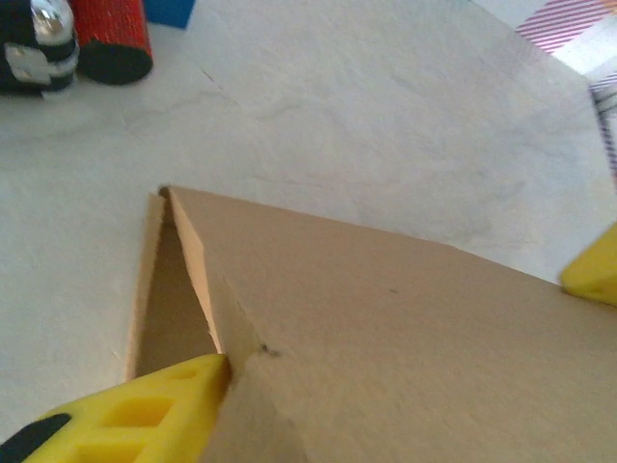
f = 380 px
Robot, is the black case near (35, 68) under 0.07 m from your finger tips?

No

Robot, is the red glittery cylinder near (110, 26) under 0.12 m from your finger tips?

No

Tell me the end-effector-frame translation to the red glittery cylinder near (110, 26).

0.095 m left / 0.083 m up / 0.142 m forward

